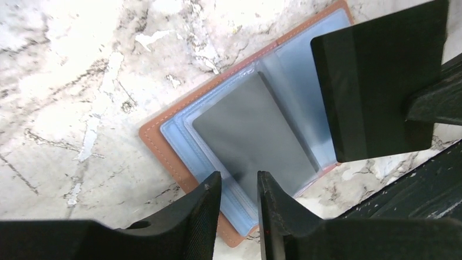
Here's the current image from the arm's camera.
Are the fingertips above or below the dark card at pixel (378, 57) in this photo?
below

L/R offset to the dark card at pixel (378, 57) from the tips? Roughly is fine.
right 6 cm

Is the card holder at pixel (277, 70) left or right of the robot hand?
right

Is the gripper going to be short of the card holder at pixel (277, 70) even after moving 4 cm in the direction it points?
yes

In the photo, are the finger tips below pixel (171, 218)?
no

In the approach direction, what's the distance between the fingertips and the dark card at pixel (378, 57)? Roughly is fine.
2 cm

